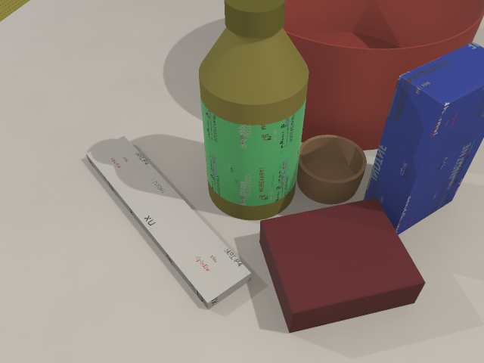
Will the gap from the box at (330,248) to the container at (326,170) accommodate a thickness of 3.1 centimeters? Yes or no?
no

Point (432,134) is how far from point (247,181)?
10.6 centimeters

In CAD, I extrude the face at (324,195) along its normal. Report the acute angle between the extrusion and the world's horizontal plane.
5°

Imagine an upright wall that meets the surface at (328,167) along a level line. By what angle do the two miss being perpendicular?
0°

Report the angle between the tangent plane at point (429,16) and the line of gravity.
4°

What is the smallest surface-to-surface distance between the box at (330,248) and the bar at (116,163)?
1.2 centimeters

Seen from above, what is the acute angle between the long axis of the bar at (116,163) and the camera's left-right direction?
52°

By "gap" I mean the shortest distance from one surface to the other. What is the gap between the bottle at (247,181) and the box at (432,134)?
4.5 centimeters

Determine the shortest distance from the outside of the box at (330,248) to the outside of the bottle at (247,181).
1.8 centimeters

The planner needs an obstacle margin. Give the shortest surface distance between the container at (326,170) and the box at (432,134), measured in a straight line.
0.9 centimeters

